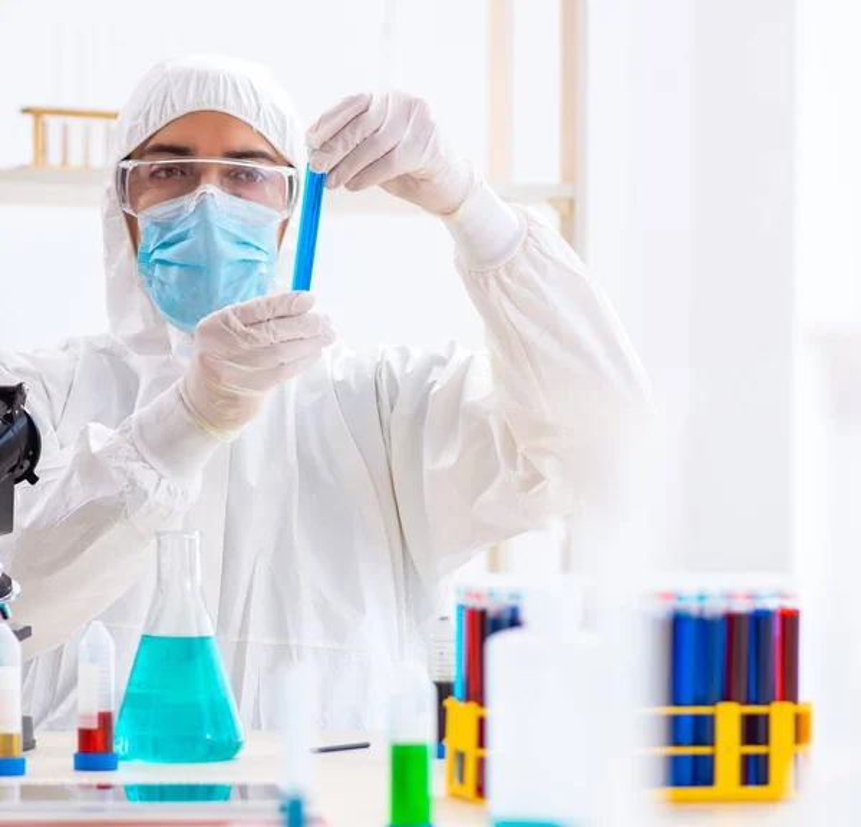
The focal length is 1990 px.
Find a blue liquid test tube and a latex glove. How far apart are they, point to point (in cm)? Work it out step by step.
Blue liquid test tube: pixel (309, 230), depth ~ 160.2 cm
Latex glove: pixel (391, 151), depth ~ 170.0 cm
Gap in the image plane ~ 10.0 cm
Depth gap = 170.0 - 160.2 = 9.8 cm
Total distance = sqrt(gap in the image plane**2 + depth gap**2) = sqrt(10.0**2 + 9.8**2) = 14.0 cm
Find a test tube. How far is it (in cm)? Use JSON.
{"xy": [95, 701], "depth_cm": 135.8}
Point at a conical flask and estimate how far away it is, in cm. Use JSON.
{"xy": [177, 672], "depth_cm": 136.6}
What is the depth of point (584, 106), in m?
2.114
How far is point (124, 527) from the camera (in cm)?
166.4
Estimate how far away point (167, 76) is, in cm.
197.1
